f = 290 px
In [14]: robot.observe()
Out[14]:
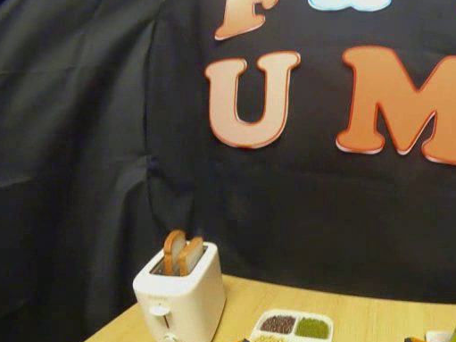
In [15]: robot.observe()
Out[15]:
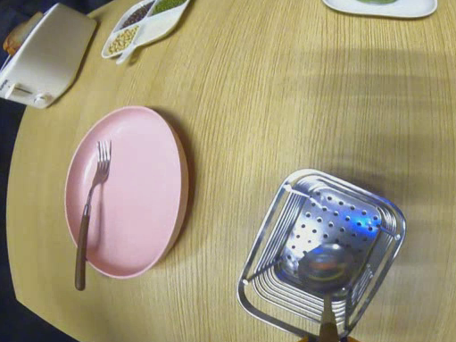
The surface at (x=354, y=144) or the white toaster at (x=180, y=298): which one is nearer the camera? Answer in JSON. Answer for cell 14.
{"estimate": "white toaster at (x=180, y=298)"}

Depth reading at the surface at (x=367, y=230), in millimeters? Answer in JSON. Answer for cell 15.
{"estimate_mm": 214}

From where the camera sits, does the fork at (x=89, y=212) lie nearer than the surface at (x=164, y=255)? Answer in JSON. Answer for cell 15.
{"estimate": false}

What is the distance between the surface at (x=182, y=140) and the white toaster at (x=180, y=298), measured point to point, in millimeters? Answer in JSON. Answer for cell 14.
{"estimate_mm": 611}

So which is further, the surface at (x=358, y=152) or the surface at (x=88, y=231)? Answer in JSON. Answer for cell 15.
{"estimate": "surface at (x=88, y=231)"}

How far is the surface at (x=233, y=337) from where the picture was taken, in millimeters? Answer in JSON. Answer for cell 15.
{"estimate_mm": 267}

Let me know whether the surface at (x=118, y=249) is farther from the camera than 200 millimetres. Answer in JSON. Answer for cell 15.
{"estimate": true}

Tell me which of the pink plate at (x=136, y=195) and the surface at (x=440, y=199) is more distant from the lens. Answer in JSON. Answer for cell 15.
{"estimate": "pink plate at (x=136, y=195)"}

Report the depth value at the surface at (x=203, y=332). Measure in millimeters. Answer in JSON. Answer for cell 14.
{"estimate_mm": 472}

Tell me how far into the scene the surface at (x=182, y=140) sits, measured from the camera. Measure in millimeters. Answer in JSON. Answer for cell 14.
{"estimate_mm": 943}

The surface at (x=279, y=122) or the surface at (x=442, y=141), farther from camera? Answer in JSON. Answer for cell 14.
{"estimate": "surface at (x=279, y=122)"}

